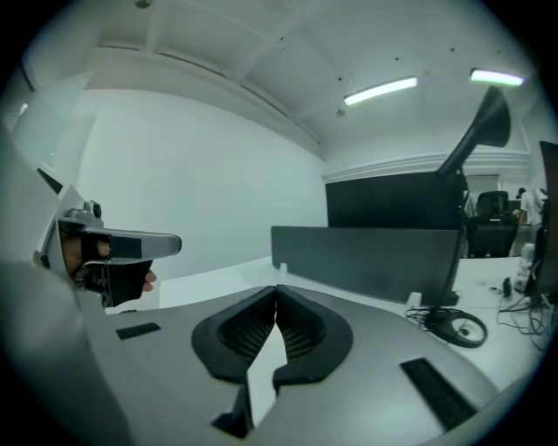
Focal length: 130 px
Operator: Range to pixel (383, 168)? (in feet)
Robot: 7.6
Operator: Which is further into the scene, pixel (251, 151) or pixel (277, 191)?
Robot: pixel (277, 191)
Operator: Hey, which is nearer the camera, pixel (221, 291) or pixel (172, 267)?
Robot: pixel (221, 291)
